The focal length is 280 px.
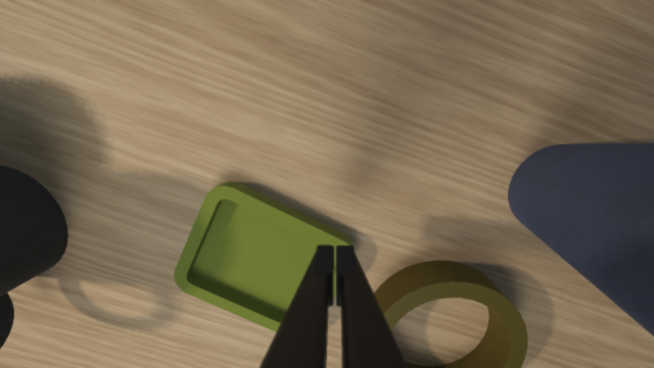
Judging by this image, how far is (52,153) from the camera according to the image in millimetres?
171

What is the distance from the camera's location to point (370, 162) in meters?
0.169

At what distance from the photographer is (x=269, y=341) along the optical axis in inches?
8.02

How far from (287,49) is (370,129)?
6.4cm

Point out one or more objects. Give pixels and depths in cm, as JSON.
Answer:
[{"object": "cup", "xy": [595, 216], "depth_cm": 10.7}, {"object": "tray", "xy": [250, 254], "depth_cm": 18.3}]

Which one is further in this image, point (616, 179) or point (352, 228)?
point (352, 228)

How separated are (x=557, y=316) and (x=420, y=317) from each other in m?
0.094

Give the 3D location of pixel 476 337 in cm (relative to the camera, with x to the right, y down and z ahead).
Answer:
(10.6, 10.9, 19.9)

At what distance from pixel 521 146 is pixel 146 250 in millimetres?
245

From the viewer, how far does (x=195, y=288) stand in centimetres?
18.0

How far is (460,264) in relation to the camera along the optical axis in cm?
18.3

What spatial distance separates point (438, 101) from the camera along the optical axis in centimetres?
16.0

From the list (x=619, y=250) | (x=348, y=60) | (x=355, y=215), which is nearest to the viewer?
(x=619, y=250)

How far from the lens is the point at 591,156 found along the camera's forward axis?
0.414ft

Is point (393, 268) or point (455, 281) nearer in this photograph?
point (455, 281)

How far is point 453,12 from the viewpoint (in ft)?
0.486

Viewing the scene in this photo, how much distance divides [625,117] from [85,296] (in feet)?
1.186

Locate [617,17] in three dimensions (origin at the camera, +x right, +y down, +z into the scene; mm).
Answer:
(153, -87, 147)
